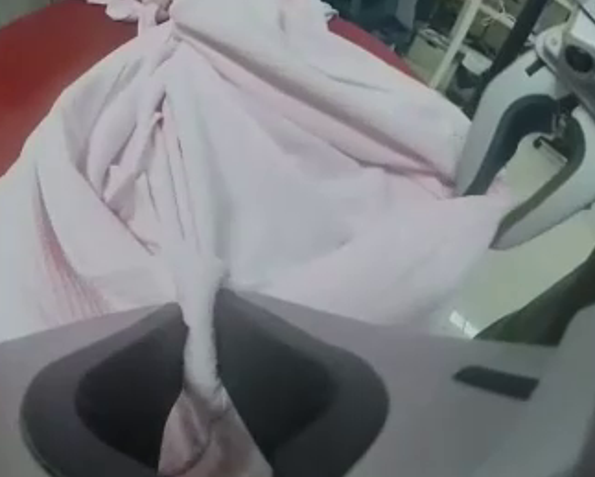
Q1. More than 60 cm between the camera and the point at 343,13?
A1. yes

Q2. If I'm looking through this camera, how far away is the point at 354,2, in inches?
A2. approx. 43.2 in

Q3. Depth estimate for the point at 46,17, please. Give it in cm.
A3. approx. 18.8 cm

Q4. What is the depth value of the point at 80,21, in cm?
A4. approx. 20.4 cm

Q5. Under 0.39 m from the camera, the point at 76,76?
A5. yes

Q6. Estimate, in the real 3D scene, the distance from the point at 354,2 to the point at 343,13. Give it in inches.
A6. approx. 3.7 in

